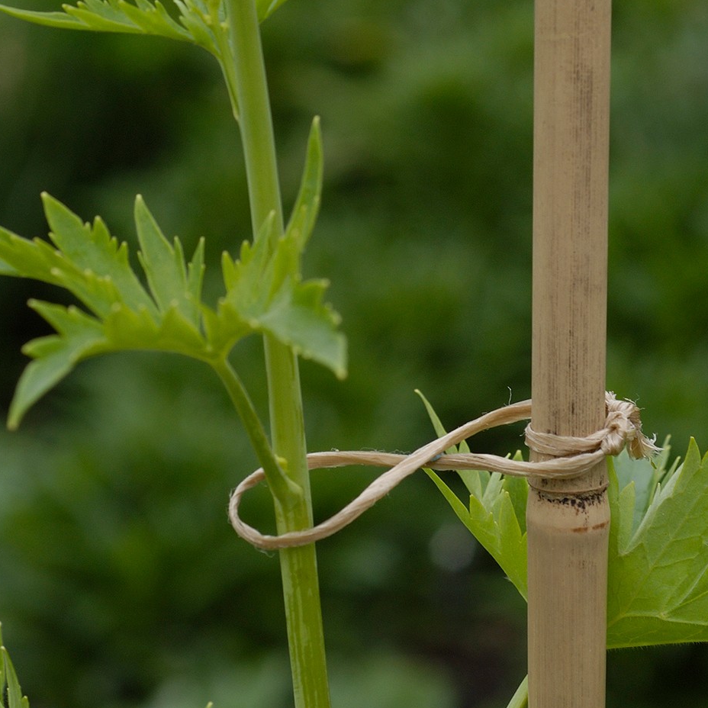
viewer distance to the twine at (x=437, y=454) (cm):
38.2
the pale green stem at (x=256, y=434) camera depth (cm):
34.8
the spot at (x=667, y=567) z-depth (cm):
40.3
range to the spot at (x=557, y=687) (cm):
40.3
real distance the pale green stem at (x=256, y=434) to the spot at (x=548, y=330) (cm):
7.0
